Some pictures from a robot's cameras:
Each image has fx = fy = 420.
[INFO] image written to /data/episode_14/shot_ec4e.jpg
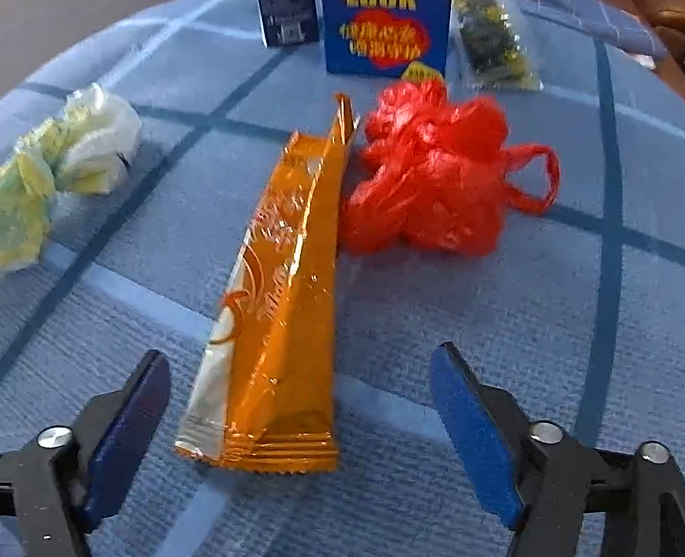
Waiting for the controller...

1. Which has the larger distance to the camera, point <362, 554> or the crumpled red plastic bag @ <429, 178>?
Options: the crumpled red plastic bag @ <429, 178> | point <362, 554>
the crumpled red plastic bag @ <429, 178>
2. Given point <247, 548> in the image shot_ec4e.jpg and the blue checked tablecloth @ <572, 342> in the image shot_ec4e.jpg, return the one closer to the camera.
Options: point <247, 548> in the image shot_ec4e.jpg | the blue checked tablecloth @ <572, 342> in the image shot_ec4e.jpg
point <247, 548> in the image shot_ec4e.jpg
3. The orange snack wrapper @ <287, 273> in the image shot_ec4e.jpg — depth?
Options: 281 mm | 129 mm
129 mm
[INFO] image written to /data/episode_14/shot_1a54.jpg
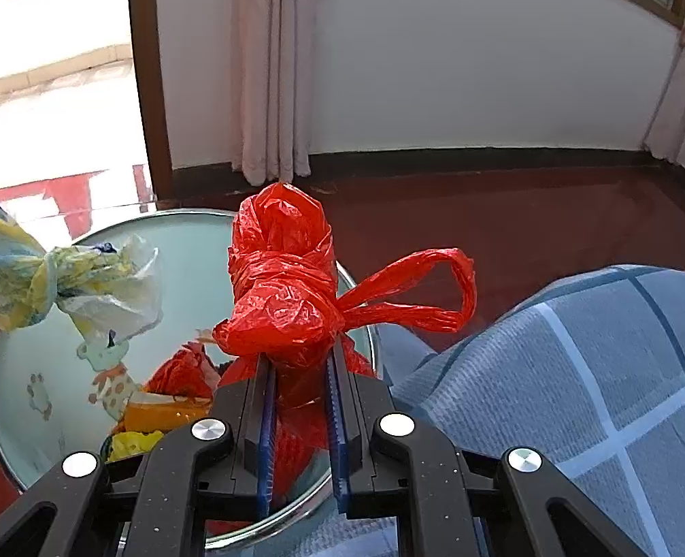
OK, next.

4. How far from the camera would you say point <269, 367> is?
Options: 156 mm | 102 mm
102 mm
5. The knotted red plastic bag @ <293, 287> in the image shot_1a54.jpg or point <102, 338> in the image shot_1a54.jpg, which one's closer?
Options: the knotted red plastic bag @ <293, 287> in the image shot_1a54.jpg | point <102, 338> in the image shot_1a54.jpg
the knotted red plastic bag @ <293, 287> in the image shot_1a54.jpg
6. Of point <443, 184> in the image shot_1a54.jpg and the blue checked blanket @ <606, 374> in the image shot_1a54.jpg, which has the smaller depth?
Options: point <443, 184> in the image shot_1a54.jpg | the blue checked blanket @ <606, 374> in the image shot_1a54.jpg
the blue checked blanket @ <606, 374> in the image shot_1a54.jpg
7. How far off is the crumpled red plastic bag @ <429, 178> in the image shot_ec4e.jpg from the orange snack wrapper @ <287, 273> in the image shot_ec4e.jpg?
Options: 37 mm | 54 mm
54 mm
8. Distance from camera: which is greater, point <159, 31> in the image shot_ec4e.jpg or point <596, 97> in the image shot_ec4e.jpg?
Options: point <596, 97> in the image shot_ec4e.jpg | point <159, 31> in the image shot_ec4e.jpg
point <159, 31> in the image shot_ec4e.jpg
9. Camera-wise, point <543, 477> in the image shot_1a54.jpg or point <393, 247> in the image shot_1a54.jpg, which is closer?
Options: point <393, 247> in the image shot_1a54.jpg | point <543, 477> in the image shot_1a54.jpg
point <543, 477> in the image shot_1a54.jpg
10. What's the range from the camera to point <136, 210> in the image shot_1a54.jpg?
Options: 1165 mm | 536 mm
1165 mm
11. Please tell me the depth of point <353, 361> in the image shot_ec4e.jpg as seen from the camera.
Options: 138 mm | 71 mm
138 mm
